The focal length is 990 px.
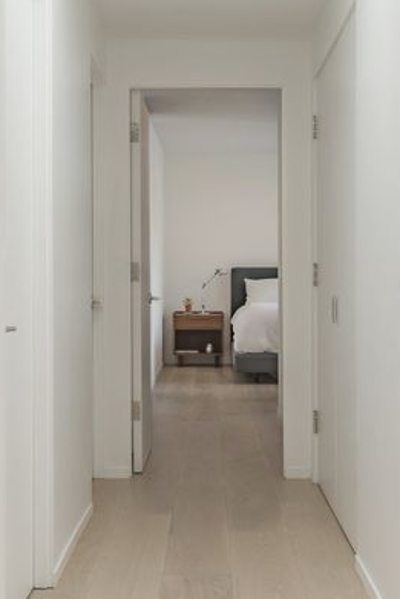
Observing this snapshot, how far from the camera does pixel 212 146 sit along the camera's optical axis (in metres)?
10.2

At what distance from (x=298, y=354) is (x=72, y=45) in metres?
2.19

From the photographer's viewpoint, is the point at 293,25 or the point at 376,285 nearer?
the point at 376,285

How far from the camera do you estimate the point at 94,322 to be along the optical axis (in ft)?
17.3

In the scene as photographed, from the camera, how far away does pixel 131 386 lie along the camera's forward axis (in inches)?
211

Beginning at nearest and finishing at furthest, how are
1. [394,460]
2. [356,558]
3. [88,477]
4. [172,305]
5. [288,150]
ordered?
[394,460] < [356,558] < [88,477] < [288,150] < [172,305]

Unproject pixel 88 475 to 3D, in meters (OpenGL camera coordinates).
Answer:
(-0.50, -0.79, -4.45)

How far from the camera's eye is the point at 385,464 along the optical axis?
3.08 metres

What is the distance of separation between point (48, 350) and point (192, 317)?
700cm

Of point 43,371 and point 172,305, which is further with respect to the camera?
point 172,305

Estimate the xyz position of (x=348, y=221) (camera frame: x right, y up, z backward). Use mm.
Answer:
(601, 316, -3986)

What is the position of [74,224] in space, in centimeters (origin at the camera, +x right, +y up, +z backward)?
(-51, 31, -402)

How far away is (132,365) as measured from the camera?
5390mm

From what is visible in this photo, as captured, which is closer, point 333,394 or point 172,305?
point 333,394

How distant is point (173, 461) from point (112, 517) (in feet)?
4.07

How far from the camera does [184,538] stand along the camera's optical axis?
4.08 m

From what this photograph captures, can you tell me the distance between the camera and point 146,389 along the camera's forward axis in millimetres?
5535

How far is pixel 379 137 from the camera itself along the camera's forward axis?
3.14 m

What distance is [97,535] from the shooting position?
413 cm

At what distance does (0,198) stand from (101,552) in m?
1.79

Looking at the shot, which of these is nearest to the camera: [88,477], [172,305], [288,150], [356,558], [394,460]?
[394,460]

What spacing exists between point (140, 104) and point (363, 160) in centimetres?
218

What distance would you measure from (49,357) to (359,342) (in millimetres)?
1114
